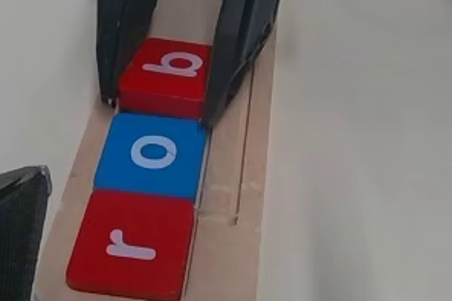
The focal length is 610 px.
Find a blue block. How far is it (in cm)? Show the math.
Position in the image: (153, 155)
Edge pixels: (104, 149), (201, 161)
Span in the image = √((201 - 104)² + (161 - 149)²) = 98 px
True span ≈ 3.0 cm
Distance from the camera = focal length × true span / span in the image = 610 × 3.0 / 98 = 18.7 cm
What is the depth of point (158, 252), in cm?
16.4
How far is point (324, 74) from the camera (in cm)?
22.4
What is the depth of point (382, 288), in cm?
16.9
